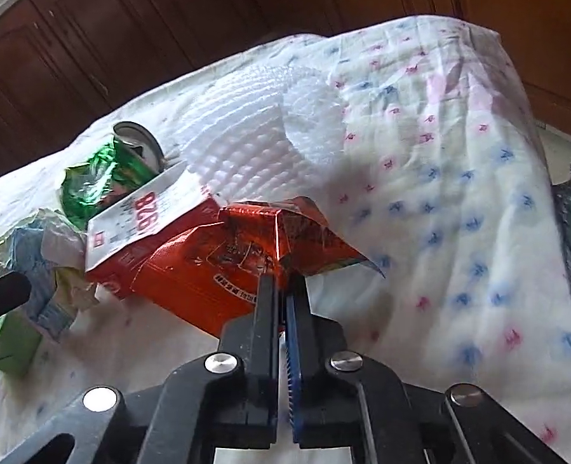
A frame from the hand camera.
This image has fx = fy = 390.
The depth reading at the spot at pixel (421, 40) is 0.231 meters.
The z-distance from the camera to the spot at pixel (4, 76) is 0.991 meters.
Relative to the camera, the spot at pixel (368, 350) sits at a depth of 0.135 meters.
